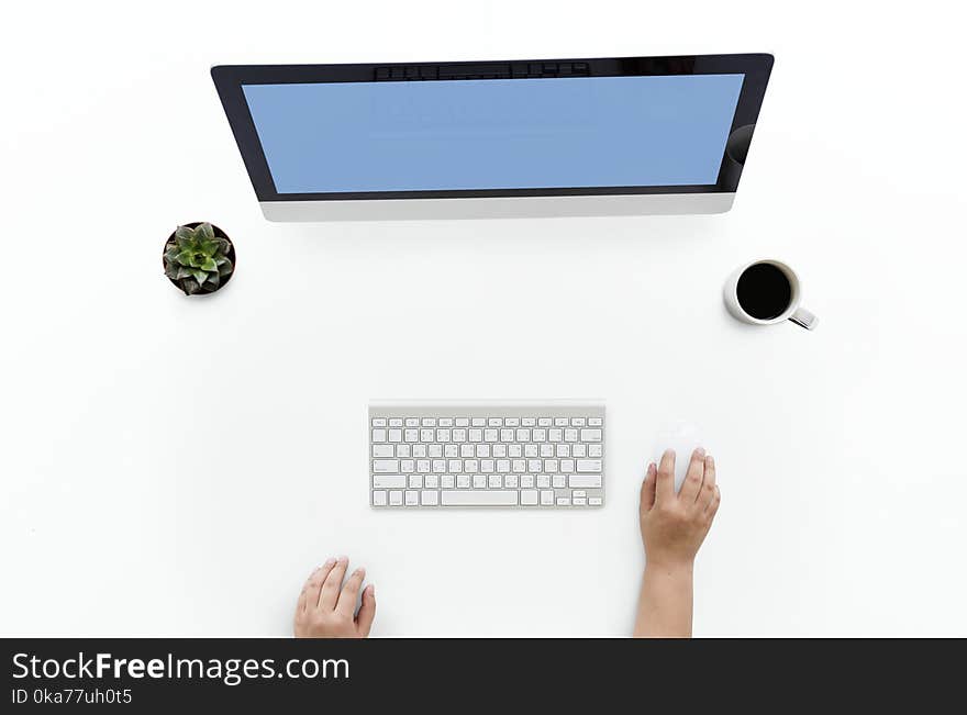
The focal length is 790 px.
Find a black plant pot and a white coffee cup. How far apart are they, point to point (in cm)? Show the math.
Black plant pot: at (229, 254), depth ~ 93.4 cm
White coffee cup: at (789, 310), depth ~ 88.1 cm
Difference across the image ~ 64.9 cm
Depth difference = 93.4 - 88.1 = 5.3 cm
Distance = sqrt(difference across the image**2 + depth difference**2) = sqrt(64.9**2 + 5.3**2) = 65.1 cm
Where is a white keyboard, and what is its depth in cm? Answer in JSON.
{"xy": [487, 457], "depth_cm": 96.0}
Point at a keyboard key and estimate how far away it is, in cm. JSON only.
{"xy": [479, 498], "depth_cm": 95.8}
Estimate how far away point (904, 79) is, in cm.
93.8
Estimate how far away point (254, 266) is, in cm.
95.6
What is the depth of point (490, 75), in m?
0.72
